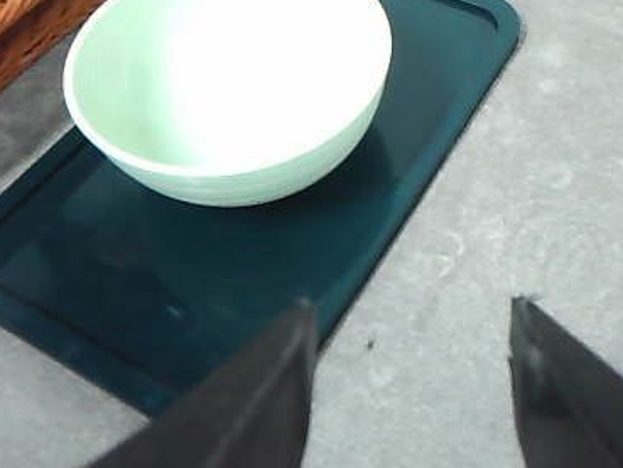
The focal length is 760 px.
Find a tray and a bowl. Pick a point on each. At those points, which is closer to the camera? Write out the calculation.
Tray: pixel (137, 286), depth ≈ 31.5 cm
Bowl: pixel (228, 75), depth ≈ 36.7 cm
Depths: 31.5 < 36.7
Answer: tray
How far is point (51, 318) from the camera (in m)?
0.30
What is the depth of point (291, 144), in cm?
35.5
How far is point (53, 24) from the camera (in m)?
0.40
